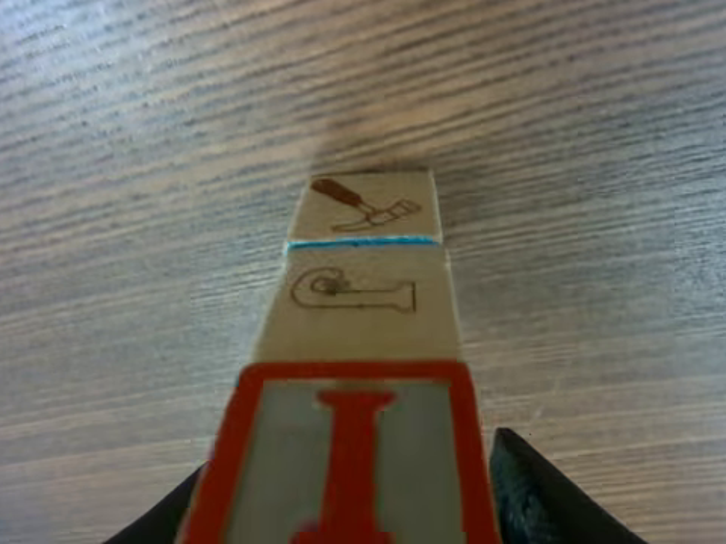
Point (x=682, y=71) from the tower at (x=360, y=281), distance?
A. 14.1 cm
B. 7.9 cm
B. 7.9 cm
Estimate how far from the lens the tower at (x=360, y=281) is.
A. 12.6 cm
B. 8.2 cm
B. 8.2 cm
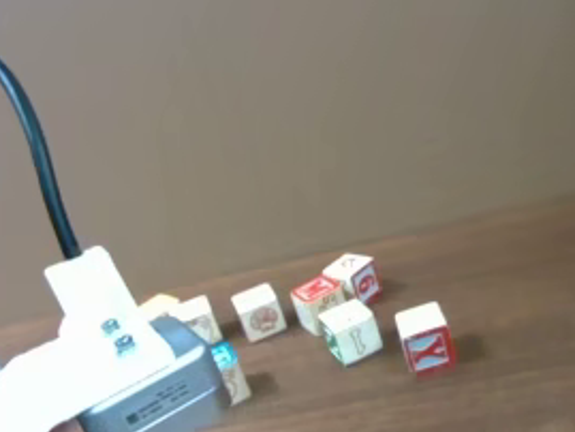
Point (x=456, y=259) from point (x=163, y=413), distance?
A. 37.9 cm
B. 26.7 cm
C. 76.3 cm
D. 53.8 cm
A. 37.9 cm
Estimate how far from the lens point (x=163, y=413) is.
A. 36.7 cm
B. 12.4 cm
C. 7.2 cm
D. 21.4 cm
D. 21.4 cm
